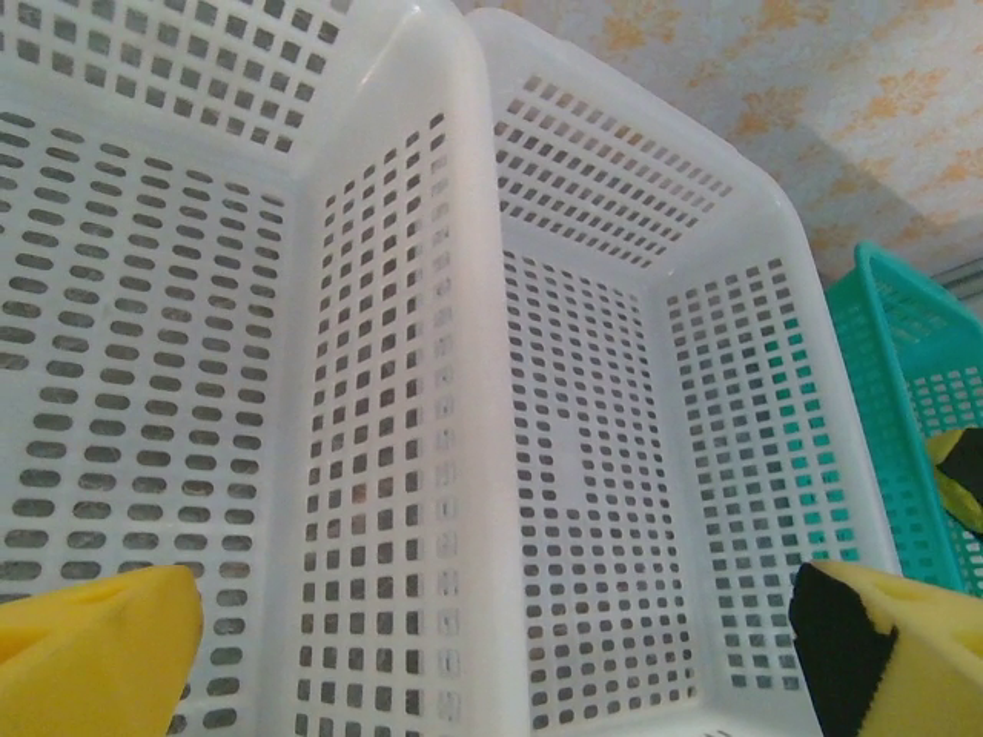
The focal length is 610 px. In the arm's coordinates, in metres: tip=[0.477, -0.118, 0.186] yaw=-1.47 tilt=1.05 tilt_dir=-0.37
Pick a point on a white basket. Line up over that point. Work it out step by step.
White basket: pixel (466, 498)
Spot straight below the gripper: (210, 625)
Error right in the picture ~ 0.043 m
Error up in the picture ~ 0.033 m
Picture right, in the arm's axes = (cos(yaw), sin(yaw)) = (cos(-1.47), sin(-1.47)) = (0.101, -0.995)
Picture up, in the arm's axes = (-sin(yaw), cos(yaw)) = (0.995, 0.101)
Move = error right * picture right + error up * picture up = 0.043 * (0.101, -0.995) + 0.033 * (0.995, 0.101) = (0.037, -0.039) m
Target = tip + move = (0.477, -0.118) + (0.037, -0.039) = (0.514, -0.157) m
Length of the move = sqrt(0.037**2 + (-0.039)**2) = 0.054 m
Lined up before the move (within 0.02 m)? 0.054 >= 0.02, so no
